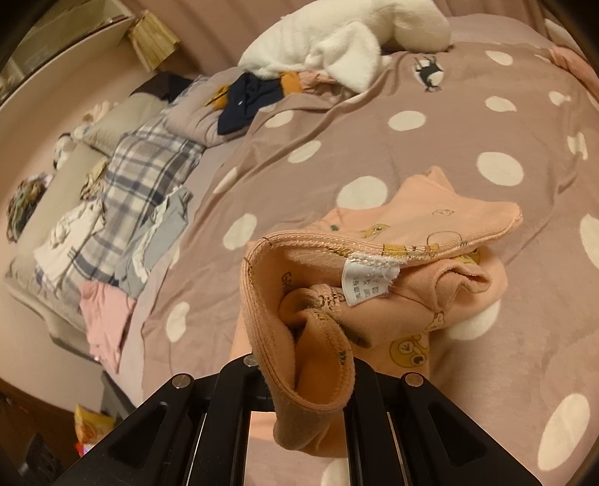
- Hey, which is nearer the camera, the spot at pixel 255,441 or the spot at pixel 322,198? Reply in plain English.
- The spot at pixel 255,441 is nearer the lens.
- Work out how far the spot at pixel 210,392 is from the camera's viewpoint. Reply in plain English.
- That's 6.2 centimetres.
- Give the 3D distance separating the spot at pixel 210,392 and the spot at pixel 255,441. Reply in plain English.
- Roughly 17.2 centimetres.
